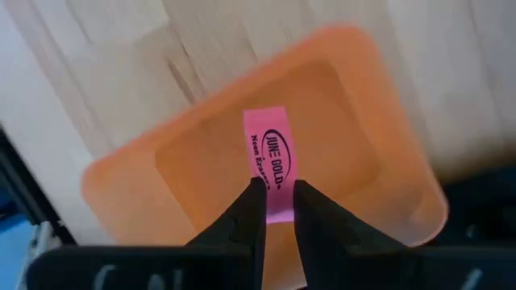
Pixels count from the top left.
the pink eraser at 269,140 width across:
0.7 in
camera range to the pink eraser at 269,140:
4.2 in
length (the pink eraser at 269,140):
1.8 in
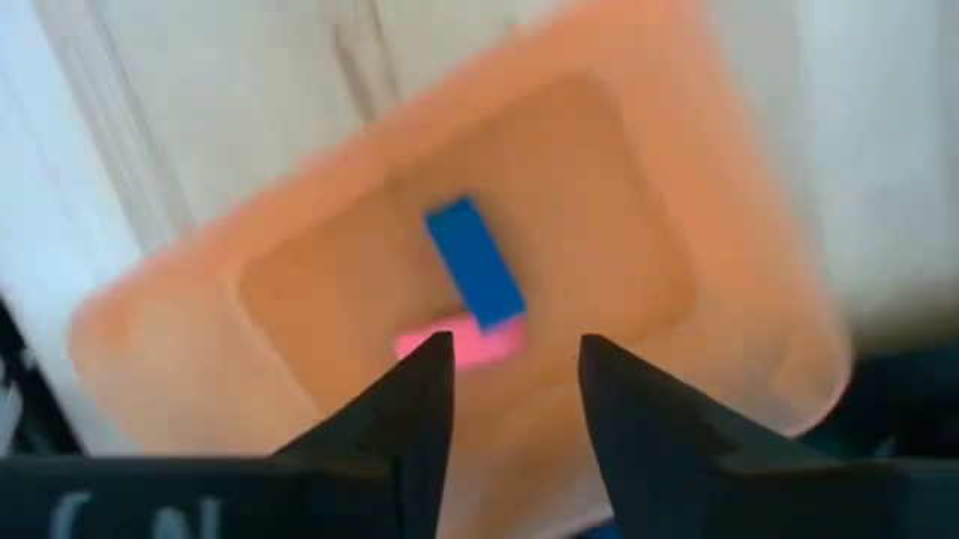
the blue eraser block at 477,268 width across:
0.7 in
camera range to the blue eraser block at 477,268:
7.1 in
length (the blue eraser block at 477,268):
1.9 in
